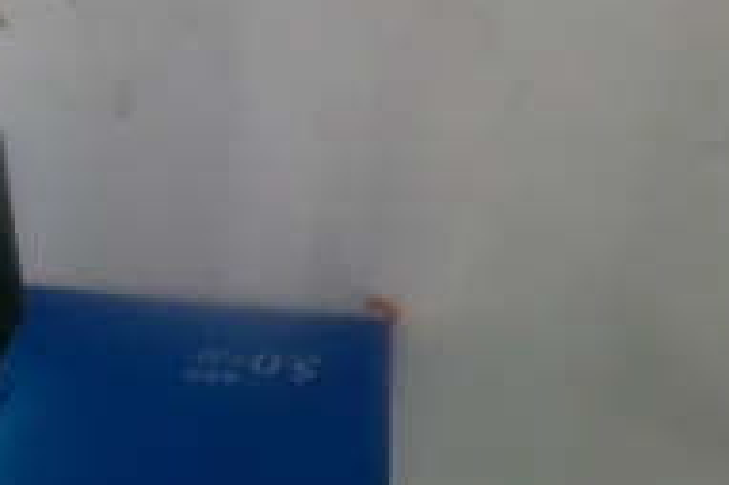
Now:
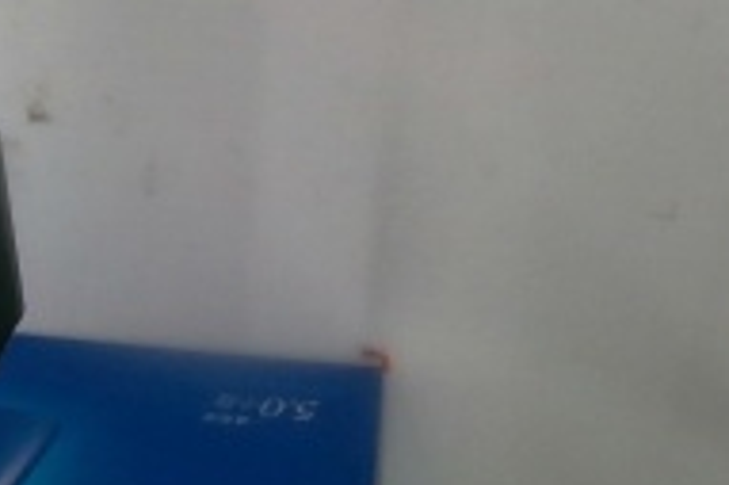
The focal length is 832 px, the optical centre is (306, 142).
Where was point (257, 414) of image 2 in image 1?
[248, 371]
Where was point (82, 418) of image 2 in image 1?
[40, 374]
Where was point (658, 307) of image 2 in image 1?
[705, 253]
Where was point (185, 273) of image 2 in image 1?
[163, 209]
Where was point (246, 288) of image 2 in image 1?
[234, 227]
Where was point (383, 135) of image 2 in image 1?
[400, 49]
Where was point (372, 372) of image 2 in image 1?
[378, 325]
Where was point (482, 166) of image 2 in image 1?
[514, 87]
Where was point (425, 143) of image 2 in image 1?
[449, 58]
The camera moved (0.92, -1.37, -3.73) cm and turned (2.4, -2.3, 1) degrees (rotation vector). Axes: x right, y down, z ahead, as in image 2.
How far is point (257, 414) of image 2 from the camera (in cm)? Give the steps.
In image 1: (248, 371)
Lens distortion: small
Without the rotation = (248, 371) rotated by (-2.4, 2.3, -1) degrees = (285, 409)
Parallax in x = 285 - 257 = 28 px
Pixels from centre = 285 - 306 = -21 px
Depth = (focal length * move right - pixels from centre * move ahead) / parallax = (832 * 0.92 - (-21) * (-3.73)) / 28 = (765.44 - 78.33) / 28 = 687.11 / 28 = 24.5 cm
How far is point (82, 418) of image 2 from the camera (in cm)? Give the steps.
In image 1: (40, 374)
Lens distortion: small
Without the rotation = (40, 374) rotated by (-2.4, 2.3, -1) degrees = (78, 413)
Parallax in y = 413 - 418 = -5 px, too small to triangulate
Depth ≈ 24.5 cm
